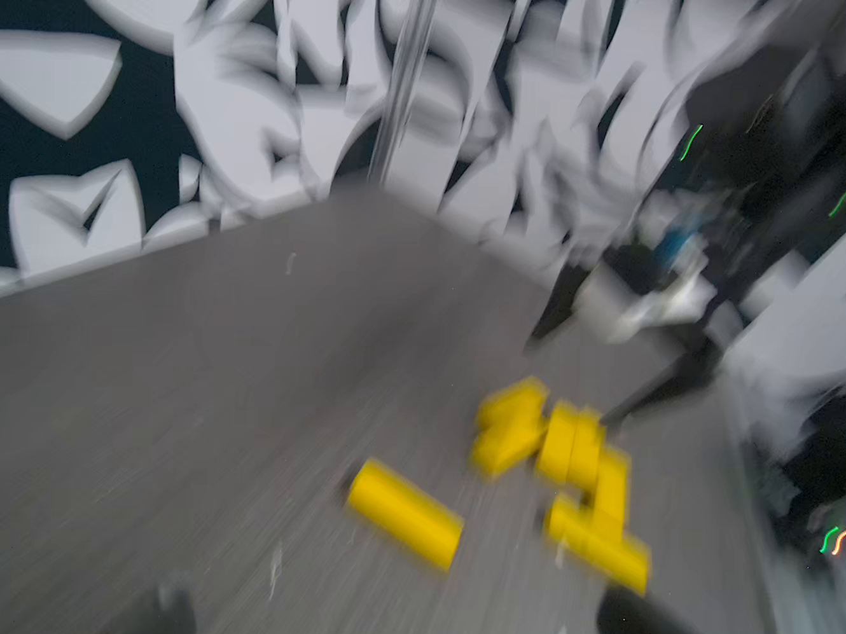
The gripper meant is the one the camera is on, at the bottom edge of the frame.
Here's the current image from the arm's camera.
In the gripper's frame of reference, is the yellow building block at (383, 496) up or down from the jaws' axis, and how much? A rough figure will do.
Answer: 14 cm down
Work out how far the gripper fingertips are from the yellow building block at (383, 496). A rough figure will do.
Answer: 23 cm
